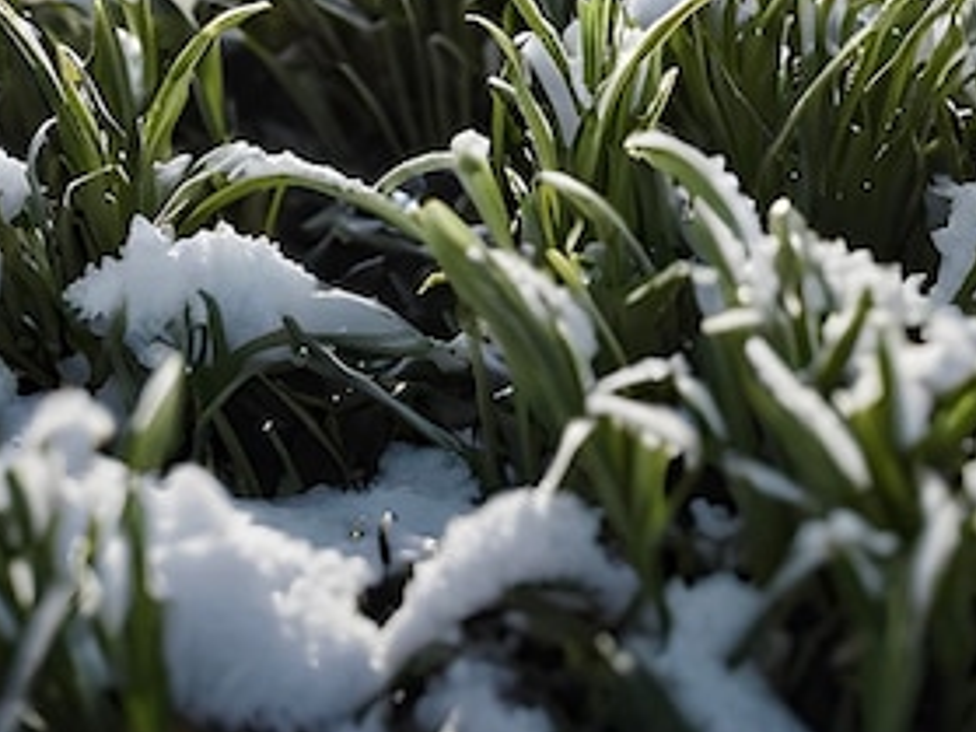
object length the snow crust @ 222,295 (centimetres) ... 7
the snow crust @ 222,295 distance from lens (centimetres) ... 42
